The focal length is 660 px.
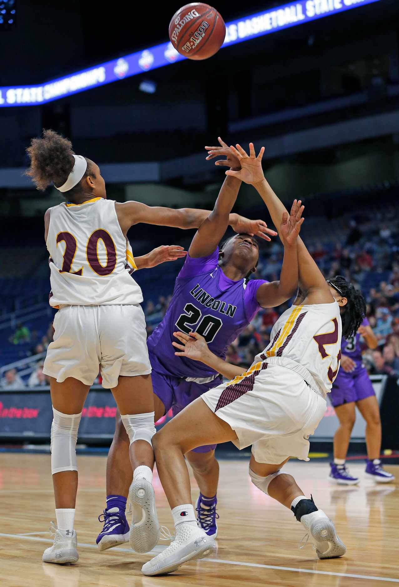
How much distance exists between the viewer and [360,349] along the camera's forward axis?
26.3ft

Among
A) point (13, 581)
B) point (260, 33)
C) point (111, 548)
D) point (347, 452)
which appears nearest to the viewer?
point (13, 581)

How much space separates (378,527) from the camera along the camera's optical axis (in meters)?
4.74

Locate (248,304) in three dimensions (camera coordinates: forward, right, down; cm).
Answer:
(433, 32, 7)

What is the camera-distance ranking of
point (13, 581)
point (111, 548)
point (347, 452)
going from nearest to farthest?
point (13, 581), point (111, 548), point (347, 452)

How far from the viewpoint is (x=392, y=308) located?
1426cm

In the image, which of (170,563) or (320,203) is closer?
(170,563)

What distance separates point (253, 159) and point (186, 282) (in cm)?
96

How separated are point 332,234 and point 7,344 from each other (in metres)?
11.2

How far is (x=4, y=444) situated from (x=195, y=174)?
13000 millimetres

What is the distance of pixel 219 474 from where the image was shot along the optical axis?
28.0 feet

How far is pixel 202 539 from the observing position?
318 centimetres

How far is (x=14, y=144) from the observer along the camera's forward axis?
83.0ft

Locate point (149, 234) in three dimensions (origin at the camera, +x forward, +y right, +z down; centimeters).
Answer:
(2609, -197, -233)

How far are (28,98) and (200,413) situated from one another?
878 inches

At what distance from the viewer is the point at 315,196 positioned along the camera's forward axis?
22.5 m

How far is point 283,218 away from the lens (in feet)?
12.2

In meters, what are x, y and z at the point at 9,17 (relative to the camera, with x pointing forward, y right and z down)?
(18.30, -5.25, -7.63)

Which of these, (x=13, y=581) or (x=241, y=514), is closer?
(x=13, y=581)

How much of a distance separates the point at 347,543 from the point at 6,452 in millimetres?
9269

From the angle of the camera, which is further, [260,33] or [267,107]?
[267,107]

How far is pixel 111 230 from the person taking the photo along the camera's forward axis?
12.2 ft

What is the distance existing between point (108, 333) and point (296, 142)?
18.2 m
